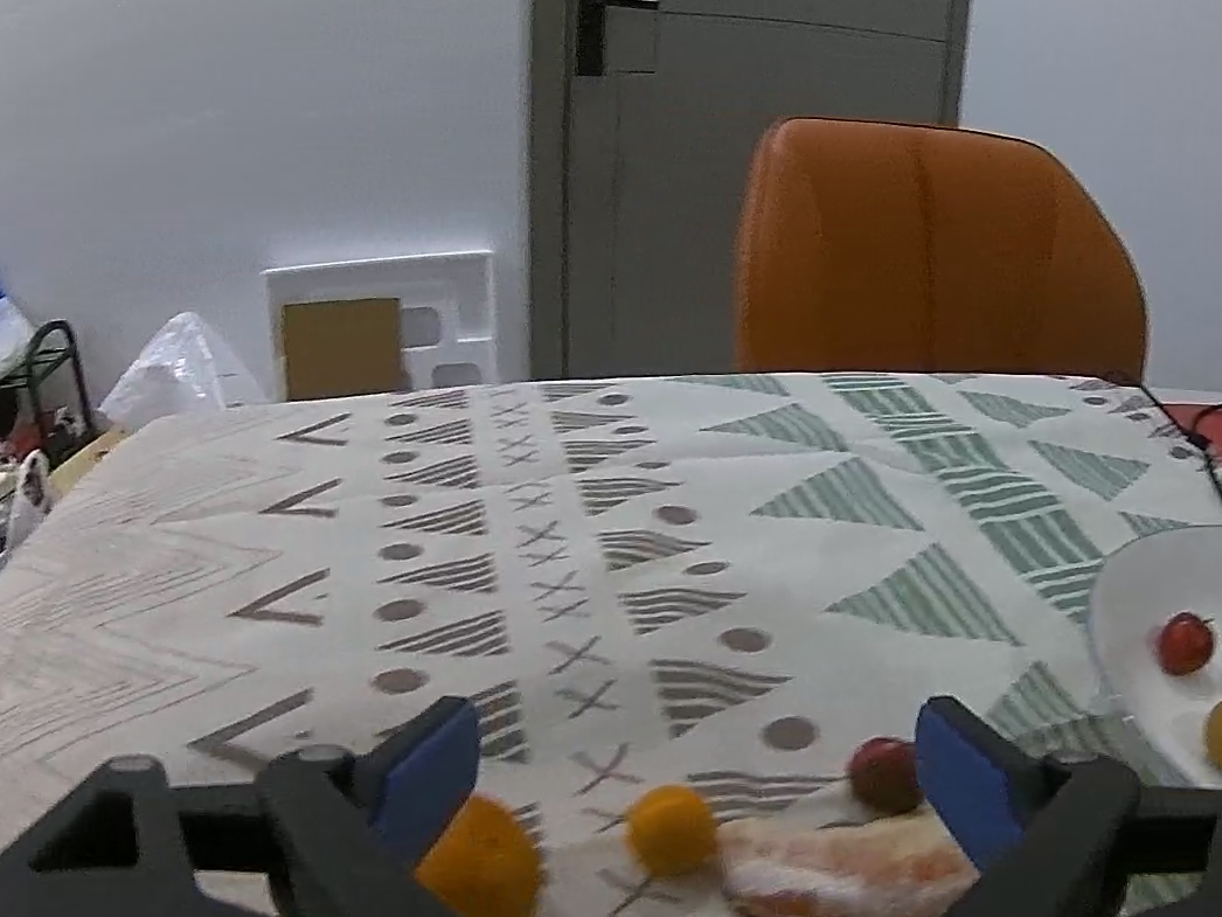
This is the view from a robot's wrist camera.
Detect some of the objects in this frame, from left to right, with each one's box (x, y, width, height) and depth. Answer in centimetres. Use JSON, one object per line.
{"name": "white plastic bag", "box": [100, 312, 168, 120], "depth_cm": 134.9}
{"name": "orange fruit", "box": [624, 785, 93, 92], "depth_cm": 22.1}
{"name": "brown leather chair", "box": [737, 118, 410, 260], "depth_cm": 77.0}
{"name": "dark red fruit", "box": [846, 737, 77, 77], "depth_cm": 24.3}
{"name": "dark red fruit", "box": [1157, 612, 58, 64], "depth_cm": 29.3}

